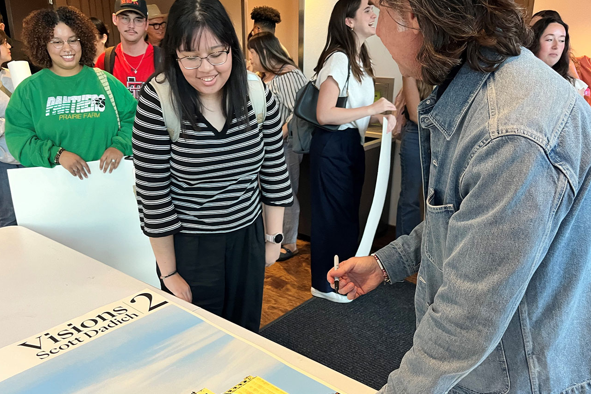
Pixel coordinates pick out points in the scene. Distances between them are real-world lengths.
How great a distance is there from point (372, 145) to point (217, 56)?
7.00 feet

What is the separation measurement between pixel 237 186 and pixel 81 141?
41.9 inches

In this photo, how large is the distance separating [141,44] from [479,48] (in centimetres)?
240

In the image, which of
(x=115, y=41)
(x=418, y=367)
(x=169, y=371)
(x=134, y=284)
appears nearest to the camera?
(x=418, y=367)

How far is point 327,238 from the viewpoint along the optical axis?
2.64 m

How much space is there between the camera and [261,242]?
1.65 metres

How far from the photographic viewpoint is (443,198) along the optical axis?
74cm

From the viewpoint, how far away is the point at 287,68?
9.72ft

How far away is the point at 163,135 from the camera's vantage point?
1.31 m

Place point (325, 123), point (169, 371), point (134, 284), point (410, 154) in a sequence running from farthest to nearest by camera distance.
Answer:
1. point (410, 154)
2. point (325, 123)
3. point (134, 284)
4. point (169, 371)

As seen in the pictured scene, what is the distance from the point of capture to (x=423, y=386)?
0.64 meters

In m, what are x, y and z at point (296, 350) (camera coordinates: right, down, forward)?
(0.00, 0.73, 2.23)

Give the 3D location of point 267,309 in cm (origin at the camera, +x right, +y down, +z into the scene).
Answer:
(-16, 63, 265)

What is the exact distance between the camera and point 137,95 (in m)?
2.69

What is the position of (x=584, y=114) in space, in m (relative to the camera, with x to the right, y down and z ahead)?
(0.38, -0.11, 0.63)

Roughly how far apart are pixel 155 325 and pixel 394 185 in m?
2.76

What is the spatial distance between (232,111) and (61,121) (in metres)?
1.12

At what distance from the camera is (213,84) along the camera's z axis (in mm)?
1338

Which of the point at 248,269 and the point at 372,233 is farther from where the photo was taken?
the point at 372,233

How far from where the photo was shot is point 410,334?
7.80 ft

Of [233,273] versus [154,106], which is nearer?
[154,106]

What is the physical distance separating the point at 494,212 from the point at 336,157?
1.92m

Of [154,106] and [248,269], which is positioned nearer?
[154,106]
